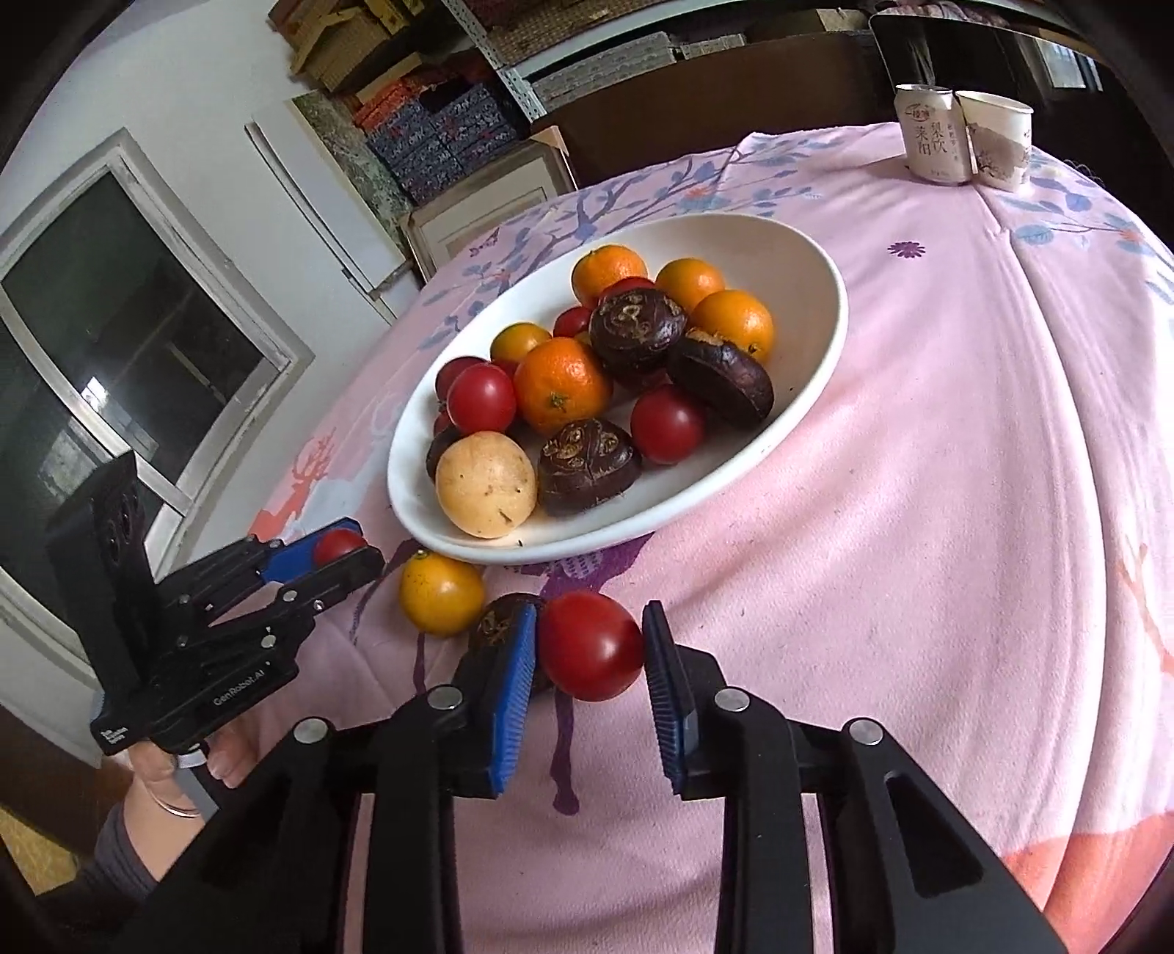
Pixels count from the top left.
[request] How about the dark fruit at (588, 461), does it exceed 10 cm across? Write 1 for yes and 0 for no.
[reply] 0
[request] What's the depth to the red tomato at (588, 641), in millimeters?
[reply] Estimated at 114 mm.
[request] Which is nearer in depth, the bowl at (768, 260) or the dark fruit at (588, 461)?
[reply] Pretty sure it's the dark fruit.
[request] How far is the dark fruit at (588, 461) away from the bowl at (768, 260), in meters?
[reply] Roughly 0.153 m.
